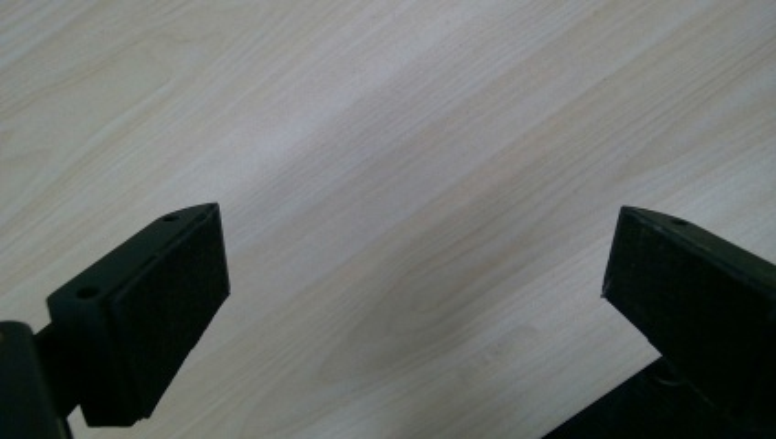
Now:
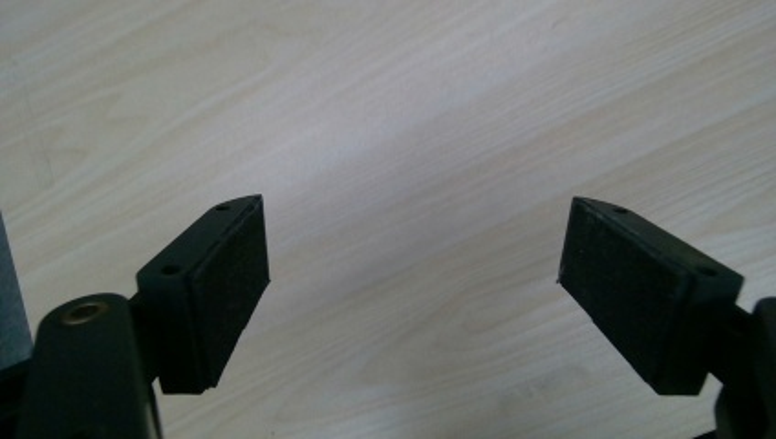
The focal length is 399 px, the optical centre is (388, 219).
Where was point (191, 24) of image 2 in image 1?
[80, 44]
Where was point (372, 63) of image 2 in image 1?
[279, 59]
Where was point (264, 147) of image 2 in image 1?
[181, 162]
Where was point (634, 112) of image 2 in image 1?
[541, 71]
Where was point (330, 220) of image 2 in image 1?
[262, 226]
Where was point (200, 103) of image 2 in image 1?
[105, 127]
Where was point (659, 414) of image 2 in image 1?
[607, 355]
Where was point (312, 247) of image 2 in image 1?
[248, 257]
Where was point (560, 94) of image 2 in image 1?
[469, 63]
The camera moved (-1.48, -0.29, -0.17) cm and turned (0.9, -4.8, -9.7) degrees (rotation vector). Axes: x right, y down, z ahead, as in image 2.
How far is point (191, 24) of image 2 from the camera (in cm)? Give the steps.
Same point in image 1: (80, 44)
Lens distortion: small
Without the rotation = (80, 44) rotated by (-0.9, 4.8, 9.7) degrees = (162, 17)
Parallax in x = 162 - 191 = -29 px
Pixels from centre = 162 - 388 = -226 px
Depth = (focal length × move right - pixels from centre × move ahead) / parallax = (399 × (-1.48) - (-226) × (-0.17)) / (-29) = (-590.52 - 38.42) / (-29) = -628.94 / (-29) = 21.7 cm
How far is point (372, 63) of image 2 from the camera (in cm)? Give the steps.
Same point in image 1: (279, 59)
Lens distortion: small
Without the rotation = (279, 59) rotated by (-0.9, 4.8, 9.7) degrees = (342, 56)
Parallax in x = 342 - 372 = -30 px
Pixels from centre = 342 - 388 = -46 px
Depth = (focal length × move right - pixels from centre × move ahead) / parallax = (399 × (-1.48) - (-46) × (-0.17)) / (-30) = (-590.52 - 7.82) / (-30) = -598.34 / (-30) = 19.9 cm
